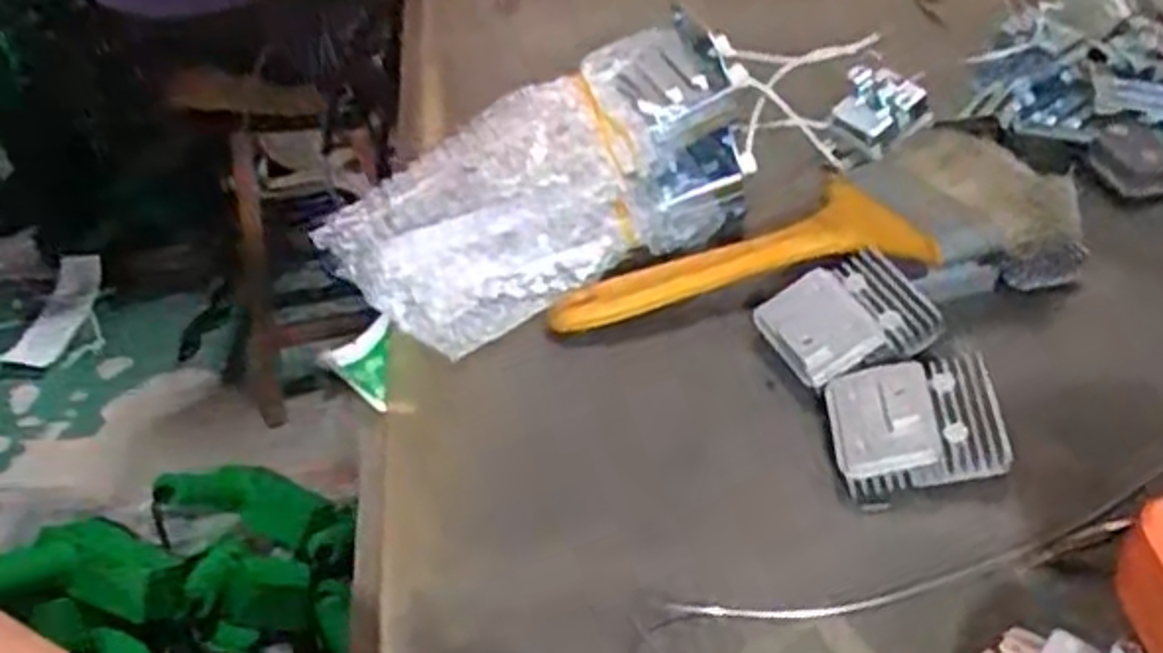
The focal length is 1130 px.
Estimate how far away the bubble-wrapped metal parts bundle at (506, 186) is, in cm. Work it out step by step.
Edge pixels: (331, 267), (733, 79)
Physical size ≈ 17.8 cm
Size in pixels = sqrt((733 - 331)^2 + (267 - 79)^2) = 444 px
Distance = focal length * physical size / size in pixels = 1130 * 17.8 / 444 = 45.3 cm
